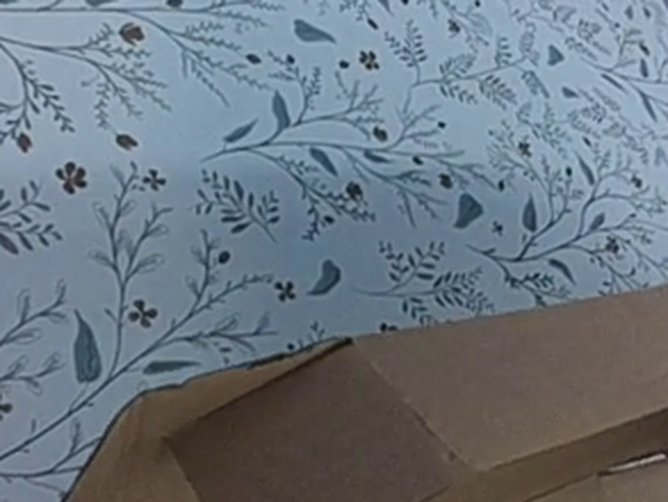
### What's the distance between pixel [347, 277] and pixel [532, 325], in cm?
The estimated distance from pixel [532, 325] to pixel [347, 277] is 22.3 centimeters.

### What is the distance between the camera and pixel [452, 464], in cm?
Looking through the camera, pixel [452, 464] is about 17.1 centimeters away.

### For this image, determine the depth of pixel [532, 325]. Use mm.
From the viewpoint of this photo, pixel [532, 325] is 232 millimeters away.

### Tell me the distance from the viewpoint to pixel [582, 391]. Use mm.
The distance between the lens and pixel [582, 391] is 209 millimeters.

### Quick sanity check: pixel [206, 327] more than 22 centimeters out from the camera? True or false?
true

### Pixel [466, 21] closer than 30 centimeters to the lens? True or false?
false

